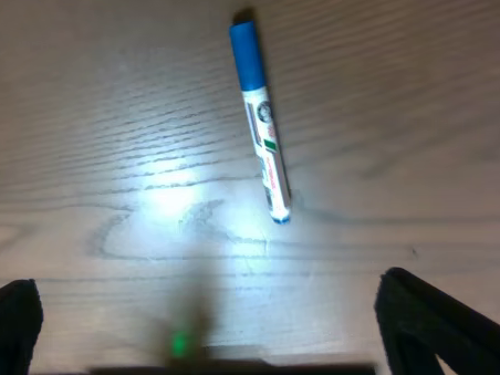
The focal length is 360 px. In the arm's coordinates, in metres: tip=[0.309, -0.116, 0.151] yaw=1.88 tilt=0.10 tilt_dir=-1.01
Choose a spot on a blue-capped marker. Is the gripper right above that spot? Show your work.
Blue-capped marker: pixel (242, 33)
Going straight down, the gripper lands at: (221, 120)
Offset right in the image: about 0.010 m
Offset up in the image: about 0.055 m
Image right, in the arm's axes = (cos(yaw), sin(yaw)) = (cos(1.88), sin(1.88)) = (-0.304, 0.953)
Image up, in the arm's axes = (-sin(yaw), cos(yaw)) = (-0.953, -0.304)
Move = offset right * image right + offset up * image up = 0.010 * (-0.304, 0.953) + 0.055 * (-0.953, -0.304) = (-0.055, -0.007) m
Target = tip + move = (0.309, -0.116) + (-0.055, -0.007) = (0.254, -0.123) m
Length of the move = sqrt((-0.055)^2 + (-0.007)^2) = 0.055 m
Lined up (within 0.02 m)? 0.055 >= 0.02, so no
